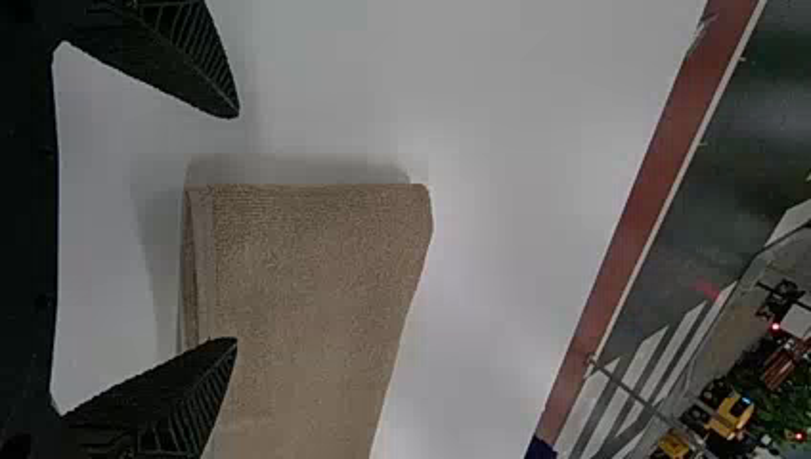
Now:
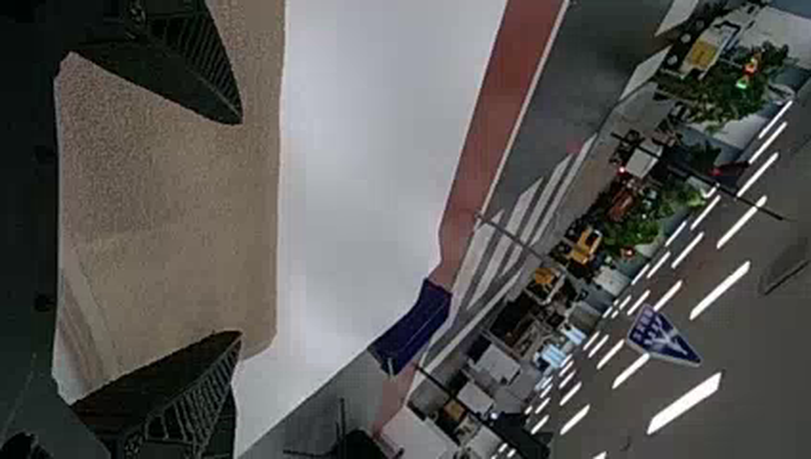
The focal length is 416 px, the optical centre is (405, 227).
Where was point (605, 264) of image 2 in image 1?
[762, 446]
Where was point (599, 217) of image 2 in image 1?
[747, 381]
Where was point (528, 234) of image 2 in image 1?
[651, 390]
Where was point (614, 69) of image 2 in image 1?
[758, 213]
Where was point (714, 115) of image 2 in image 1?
out of view
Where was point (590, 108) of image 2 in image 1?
[728, 252]
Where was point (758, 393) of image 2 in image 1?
out of view
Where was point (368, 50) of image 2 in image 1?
[501, 217]
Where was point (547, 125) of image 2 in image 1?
[675, 268]
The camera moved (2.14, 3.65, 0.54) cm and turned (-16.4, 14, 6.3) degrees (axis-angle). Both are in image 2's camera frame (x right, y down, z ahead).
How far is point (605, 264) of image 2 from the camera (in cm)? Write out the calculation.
Same point in image 1: (762, 446)
Lens distortion: small
Without the rotation = (762, 446) rotated by (16.4, -14, -6.3) degrees = (605, 264)
Parallax in x = 605 − 605 = 0 px, too small to triangulate
Depth ≈ 954.9 cm
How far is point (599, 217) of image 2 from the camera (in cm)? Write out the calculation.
Same point in image 1: (747, 381)
Lens distortion: small
Without the rotation = (747, 381) rotated by (16.4, -14, -6.3) degrees = (598, 217)
Parallax in x = 598 − 599 = -1 px, too small to triangulate
Depth ≈ 947.2 cm
